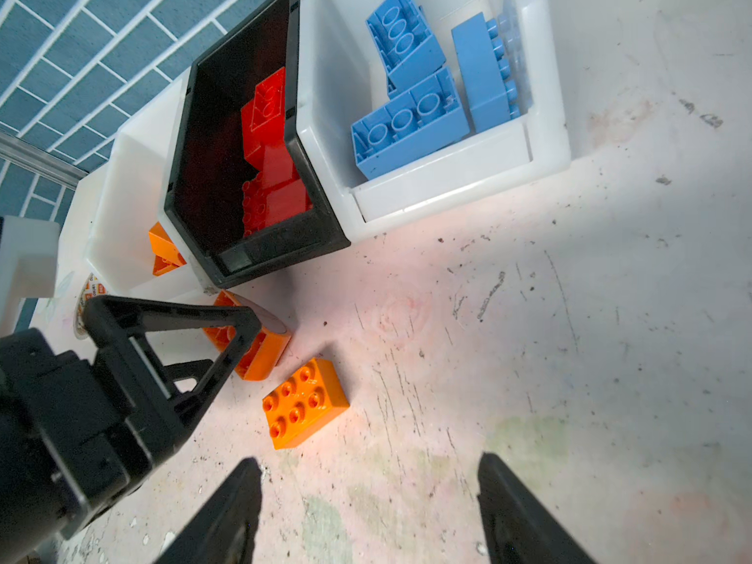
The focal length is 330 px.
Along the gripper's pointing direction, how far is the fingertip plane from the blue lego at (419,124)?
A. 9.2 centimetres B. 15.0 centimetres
B

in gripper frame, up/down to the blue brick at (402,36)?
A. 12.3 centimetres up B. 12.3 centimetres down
A

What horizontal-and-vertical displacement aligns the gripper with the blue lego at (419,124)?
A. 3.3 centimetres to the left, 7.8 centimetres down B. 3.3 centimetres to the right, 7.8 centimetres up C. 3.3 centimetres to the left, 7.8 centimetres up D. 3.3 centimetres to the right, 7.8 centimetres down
B

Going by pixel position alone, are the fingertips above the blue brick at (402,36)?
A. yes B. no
B

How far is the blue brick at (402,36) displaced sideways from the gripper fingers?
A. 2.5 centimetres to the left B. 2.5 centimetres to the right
B

